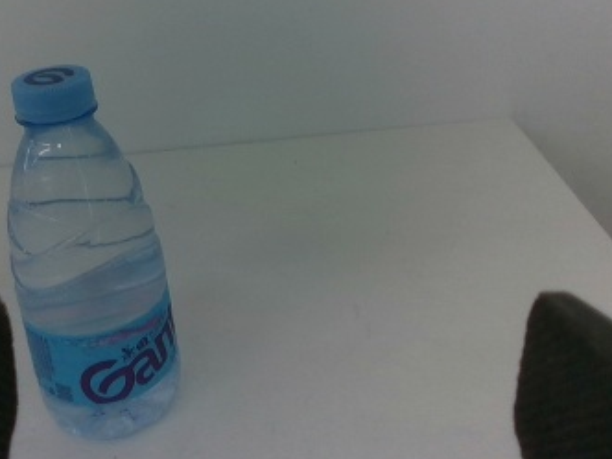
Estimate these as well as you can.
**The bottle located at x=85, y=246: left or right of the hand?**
left

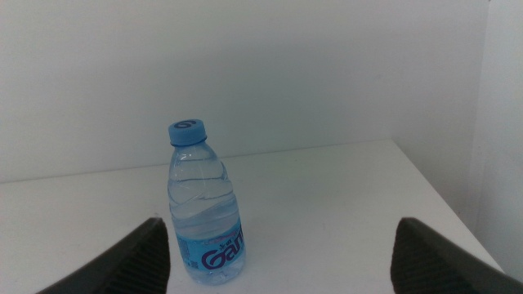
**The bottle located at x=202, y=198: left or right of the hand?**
left

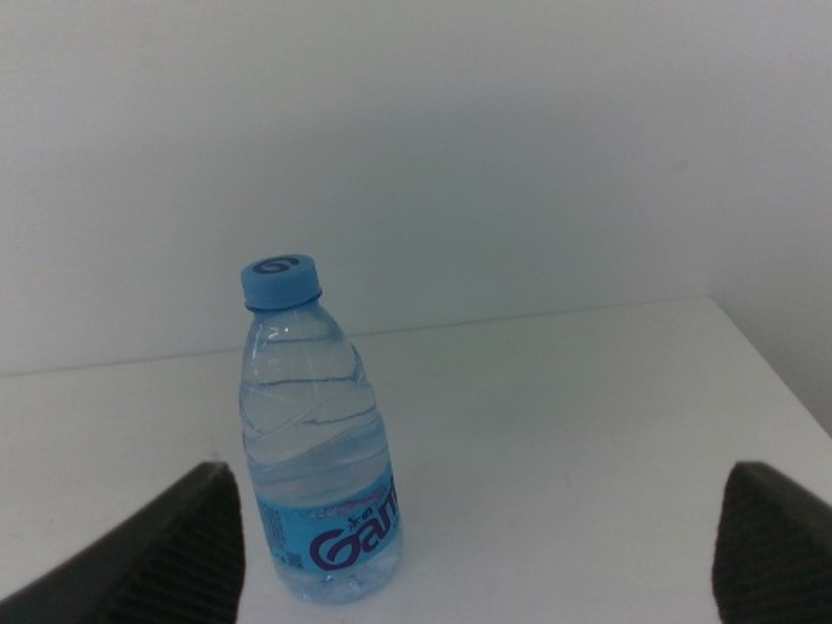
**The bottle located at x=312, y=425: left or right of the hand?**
left

